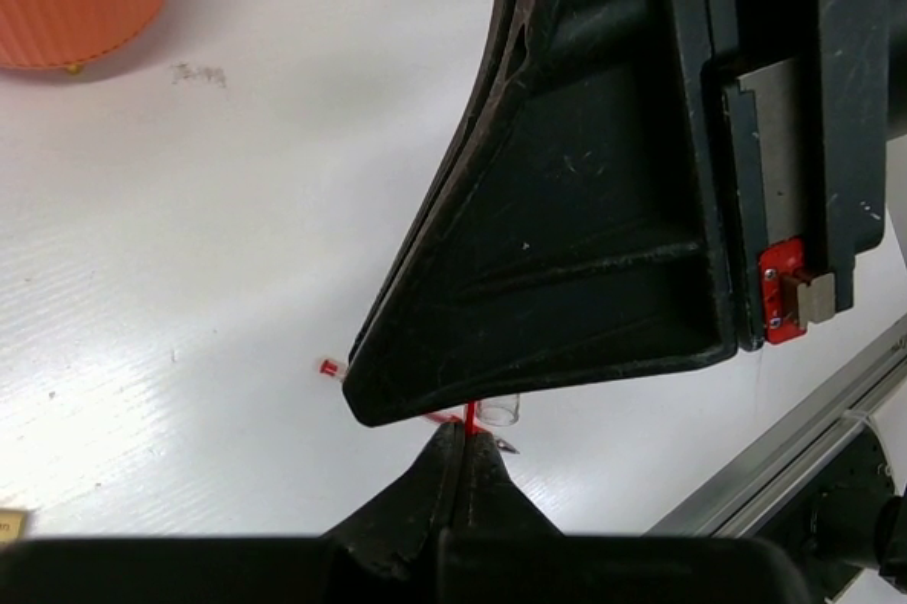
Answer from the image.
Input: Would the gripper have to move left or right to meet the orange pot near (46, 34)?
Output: Left.
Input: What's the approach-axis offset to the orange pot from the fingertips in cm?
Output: 19.4 centimeters.
